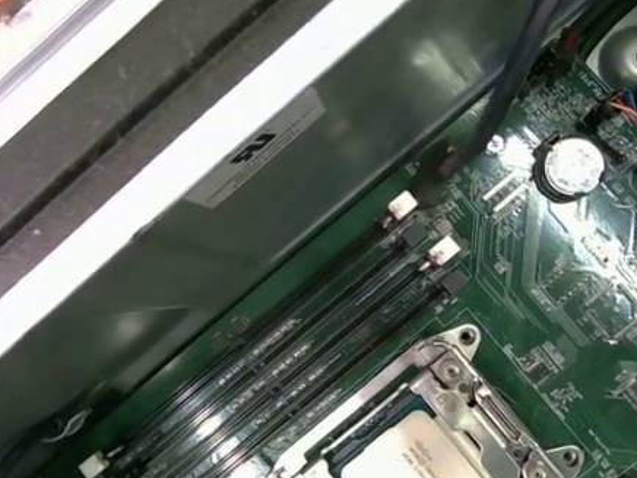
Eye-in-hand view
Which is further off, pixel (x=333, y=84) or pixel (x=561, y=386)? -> pixel (x=561, y=386)
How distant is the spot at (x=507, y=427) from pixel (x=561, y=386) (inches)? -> 1.0
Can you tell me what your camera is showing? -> I see the inside of a computer from above, with a green motherboard holding memory slots, a processor socket and a coin battery beside a metal case wall.
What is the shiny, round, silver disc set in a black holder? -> A coin cell battery
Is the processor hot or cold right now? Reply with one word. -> Unknown
